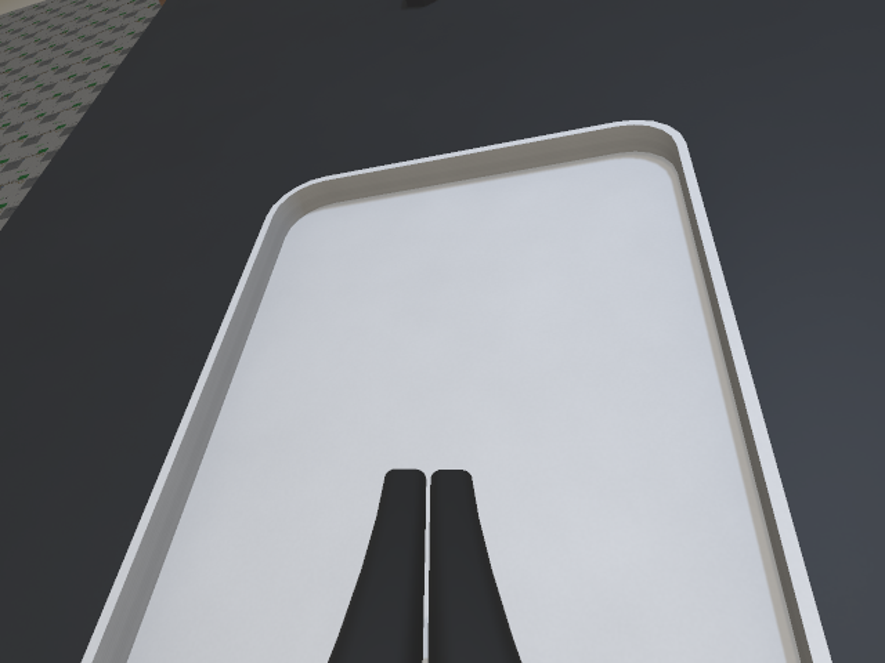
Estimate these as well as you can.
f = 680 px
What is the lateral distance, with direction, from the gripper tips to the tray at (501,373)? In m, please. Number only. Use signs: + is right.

+0.018

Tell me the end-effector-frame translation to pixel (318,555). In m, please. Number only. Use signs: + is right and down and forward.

[-0.024, +0.031, +0.024]

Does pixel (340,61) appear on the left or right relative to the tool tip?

left

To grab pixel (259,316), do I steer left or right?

left

